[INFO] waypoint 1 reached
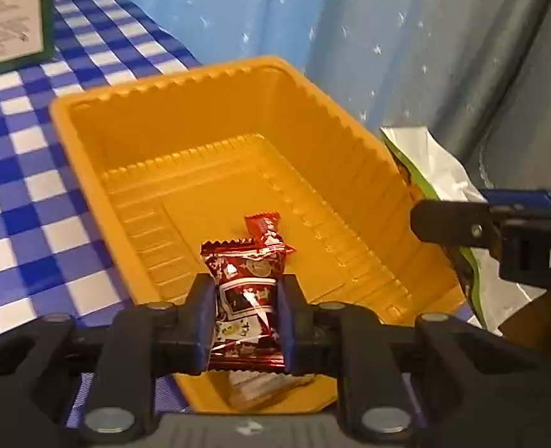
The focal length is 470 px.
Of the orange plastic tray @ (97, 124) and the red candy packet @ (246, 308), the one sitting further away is the orange plastic tray.
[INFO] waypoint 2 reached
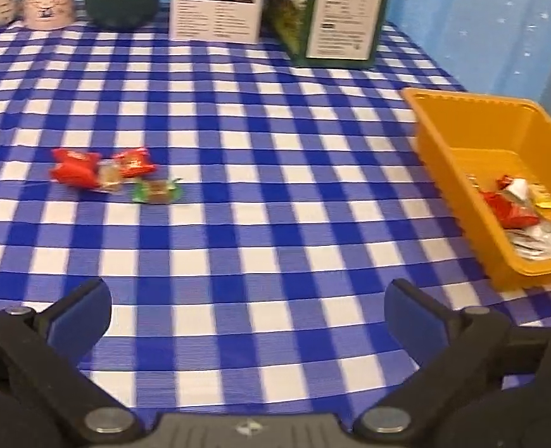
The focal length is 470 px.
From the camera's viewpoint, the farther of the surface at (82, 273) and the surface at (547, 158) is the surface at (547, 158).
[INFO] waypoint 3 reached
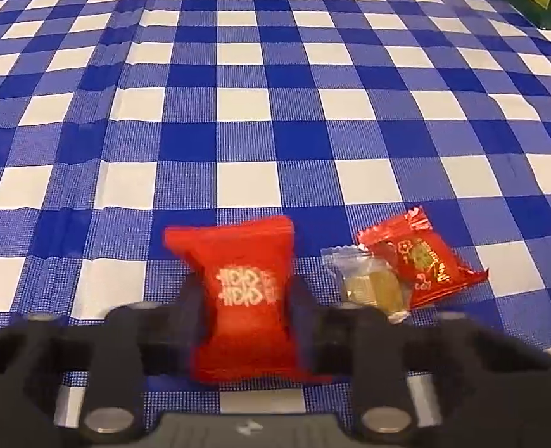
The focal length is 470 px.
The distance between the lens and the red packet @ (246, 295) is 137 millimeters.
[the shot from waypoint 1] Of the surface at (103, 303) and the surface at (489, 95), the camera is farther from the surface at (489, 95).
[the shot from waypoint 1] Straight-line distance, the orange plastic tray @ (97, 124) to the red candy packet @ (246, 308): 243 millimeters.
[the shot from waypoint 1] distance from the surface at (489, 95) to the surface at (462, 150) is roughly 183 millimeters
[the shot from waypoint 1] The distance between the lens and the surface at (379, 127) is 1117 millimeters.
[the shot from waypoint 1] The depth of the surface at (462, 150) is 1244 millimeters.
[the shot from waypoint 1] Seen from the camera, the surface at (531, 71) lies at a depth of 976 millimeters.
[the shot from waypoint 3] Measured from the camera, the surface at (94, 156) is 215 millimeters away.
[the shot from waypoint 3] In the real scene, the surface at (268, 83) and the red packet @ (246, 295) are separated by 157 millimeters, point to point.
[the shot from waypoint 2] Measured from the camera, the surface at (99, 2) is 620 millimeters away.
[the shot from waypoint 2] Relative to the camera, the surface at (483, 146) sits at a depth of 548 millimeters.
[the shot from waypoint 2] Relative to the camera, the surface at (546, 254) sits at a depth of 356 millimeters.
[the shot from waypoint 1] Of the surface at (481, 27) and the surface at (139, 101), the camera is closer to the surface at (139, 101).
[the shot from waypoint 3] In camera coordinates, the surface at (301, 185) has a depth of 212 millimeters.
